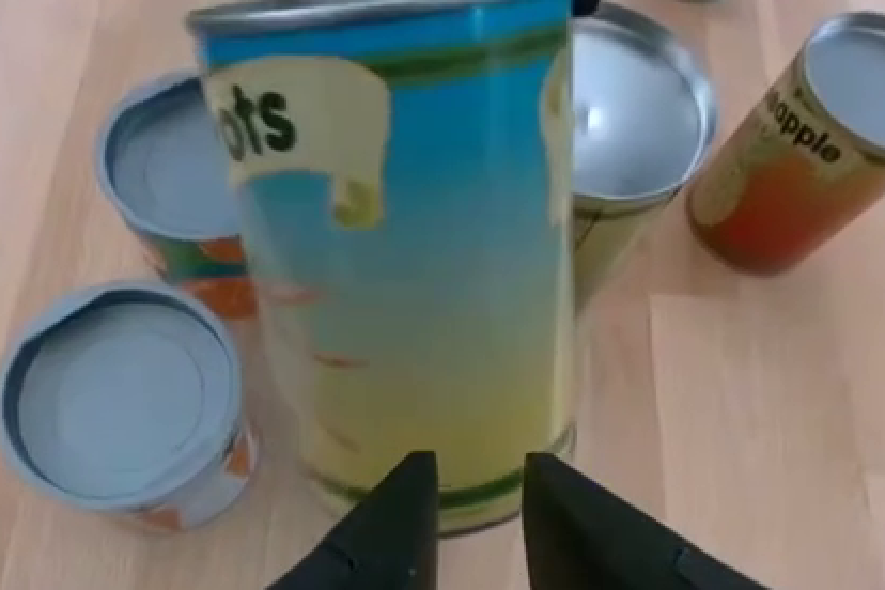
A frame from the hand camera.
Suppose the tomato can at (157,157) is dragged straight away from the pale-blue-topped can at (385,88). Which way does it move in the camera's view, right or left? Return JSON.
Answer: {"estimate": "left"}
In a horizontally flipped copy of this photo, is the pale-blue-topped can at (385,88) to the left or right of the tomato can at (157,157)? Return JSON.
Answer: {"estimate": "left"}
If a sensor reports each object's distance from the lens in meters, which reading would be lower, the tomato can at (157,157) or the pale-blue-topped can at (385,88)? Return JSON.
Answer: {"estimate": "the pale-blue-topped can"}
